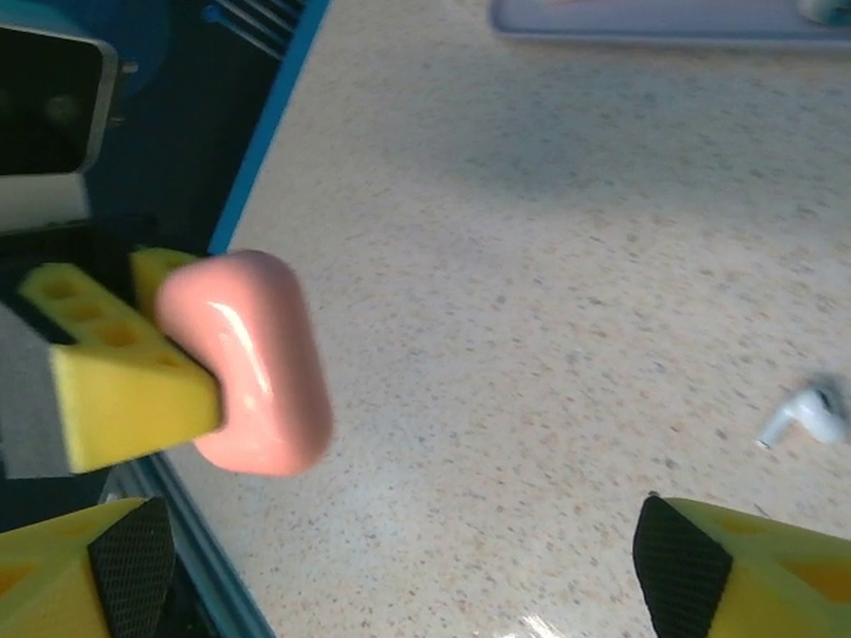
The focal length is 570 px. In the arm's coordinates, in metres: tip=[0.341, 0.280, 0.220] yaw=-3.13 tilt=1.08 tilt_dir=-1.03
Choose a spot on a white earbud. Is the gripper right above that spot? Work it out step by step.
White earbud: at (808, 408)
Spot straight below the gripper: (746, 543)
Error right in the picture ≈ 0.036 m
Error up in the picture ≈ 0.048 m
Picture right, in the arm's axes = (cos(yaw), sin(yaw)) = (cos(-3.13), sin(-3.13)) = (-1.000, -0.012)
Picture up, in the arm's axes = (-sin(yaw), cos(yaw)) = (0.012, -1.000)
Move = error right × picture right + error up × picture up = 0.036 × (-1.000, -0.012) + 0.048 × (0.012, -1.000) = (-0.035, -0.048) m
Target = tip + move = (0.341, 0.280) + (-0.035, -0.048) = (0.306, 0.232) m
Distance to move = √((-0.035)² + (-0.048)²) = 0.059 m
Lined up (within 0.02 m)? 0.059 ≥ 0.02, so no
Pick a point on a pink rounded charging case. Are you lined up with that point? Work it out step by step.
Pink rounded charging case: at (233, 308)
Spot straight below the gripper: (746, 543)
Error right in the picture ≈ -0.042 m
Error up in the picture ≈ 0.048 m
Picture right, in the arm's axes = (cos(yaw), sin(yaw)) = (cos(-3.13), sin(-3.13)) = (-1.000, -0.012)
Picture up, in the arm's axes = (-sin(yaw), cos(yaw)) = (0.012, -1.000)
Move = error right × picture right + error up × picture up = -0.042 × (-1.000, -0.012) + 0.048 × (0.012, -1.000) = (0.043, -0.047) m
Target = tip + move = (0.341, 0.280) + (0.043, -0.047) = (0.384, 0.233) m
Distance to move = √(0.043² + (-0.047)²) = 0.064 m
Lined up (within 0.02 m)? 0.064 ≥ 0.02, so no
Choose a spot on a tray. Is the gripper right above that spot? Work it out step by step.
Tray: at (725, 10)
Spot straight below the gripper: (746, 543)
Error right in the picture ≈ 0.051 m (as if seen from straight overhead; perspective puts the point's pixel left of the landing spot)
Error up in the picture ≈ 0.257 m
Picture right, in the arm's axes = (cos(yaw), sin(yaw)) = (cos(-3.13), sin(-3.13)) = (-1.000, -0.012)
Picture up, in the arm's axes = (-sin(yaw), cos(yaw)) = (0.012, -1.000)
Move = error right × picture right + error up × picture up = 0.051 × (-1.000, -0.012) + 0.257 × (0.012, -1.000) = (-0.048, -0.258) m
Target = tip + move = (0.341, 0.280) + (-0.048, -0.258) = (0.293, 0.022) m
Distance to move = √((-0.048)² + (-0.258)²) = 0.262 m
Lined up (within 0.02 m)? 0.262 ≥ 0.02, so no
